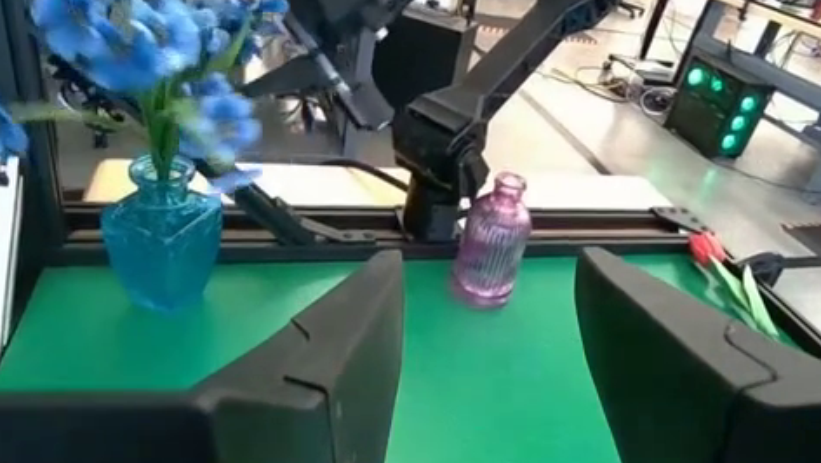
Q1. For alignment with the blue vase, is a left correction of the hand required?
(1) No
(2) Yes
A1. (2) Yes

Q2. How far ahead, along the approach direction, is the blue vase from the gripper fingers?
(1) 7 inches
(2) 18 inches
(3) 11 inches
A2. (3) 11 inches

